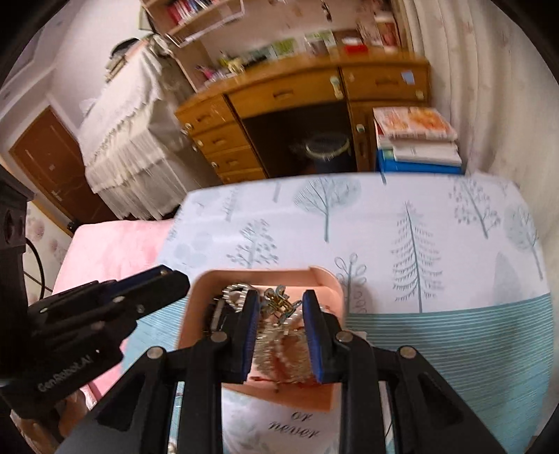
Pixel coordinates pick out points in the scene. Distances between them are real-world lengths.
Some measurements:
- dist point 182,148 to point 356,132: 95.9cm
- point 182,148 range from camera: 109.2cm
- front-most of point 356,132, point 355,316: point 355,316
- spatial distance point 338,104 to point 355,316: 86.9cm
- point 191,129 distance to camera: 95.9cm
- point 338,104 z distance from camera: 74.8cm
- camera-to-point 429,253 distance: 20.6cm
